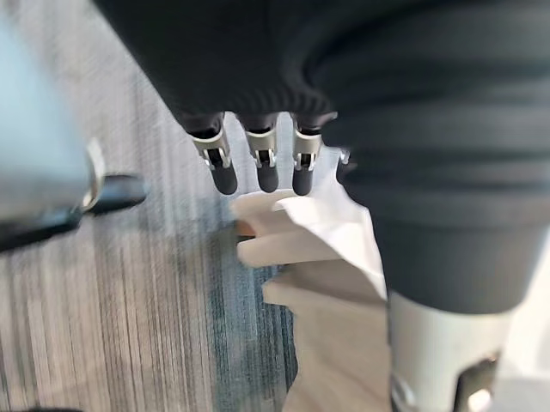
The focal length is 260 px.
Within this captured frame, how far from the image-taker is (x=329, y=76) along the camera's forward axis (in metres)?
0.058

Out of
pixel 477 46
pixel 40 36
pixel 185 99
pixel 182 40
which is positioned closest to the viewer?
pixel 477 46

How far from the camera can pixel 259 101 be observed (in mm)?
80

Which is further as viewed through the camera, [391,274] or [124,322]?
[124,322]

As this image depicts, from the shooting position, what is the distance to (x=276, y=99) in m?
0.079

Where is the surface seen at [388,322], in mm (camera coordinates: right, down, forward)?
(31, 32, 76)

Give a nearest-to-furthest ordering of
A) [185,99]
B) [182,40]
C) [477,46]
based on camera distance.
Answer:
[477,46] → [182,40] → [185,99]

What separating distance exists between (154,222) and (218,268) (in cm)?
16.5

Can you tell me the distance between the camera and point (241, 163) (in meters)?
0.612

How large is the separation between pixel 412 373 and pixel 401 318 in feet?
0.050

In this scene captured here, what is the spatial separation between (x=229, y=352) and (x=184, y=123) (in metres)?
0.575

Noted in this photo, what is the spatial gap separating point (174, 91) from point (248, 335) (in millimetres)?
604

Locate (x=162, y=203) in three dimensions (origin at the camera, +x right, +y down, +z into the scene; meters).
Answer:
(-0.245, -0.021, 0.534)

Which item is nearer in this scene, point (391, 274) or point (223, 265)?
point (391, 274)

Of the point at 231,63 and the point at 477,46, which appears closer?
the point at 477,46

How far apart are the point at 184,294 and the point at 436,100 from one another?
0.577 meters

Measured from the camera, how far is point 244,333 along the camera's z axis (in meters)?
0.589

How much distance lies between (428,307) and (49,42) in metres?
0.677

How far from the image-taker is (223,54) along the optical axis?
6.5 cm

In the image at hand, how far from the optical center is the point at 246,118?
129 millimetres

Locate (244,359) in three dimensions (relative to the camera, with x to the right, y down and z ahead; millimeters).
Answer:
(-85, 325, 583)

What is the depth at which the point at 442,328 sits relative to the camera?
6.2 centimetres

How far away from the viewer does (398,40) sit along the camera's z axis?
45mm
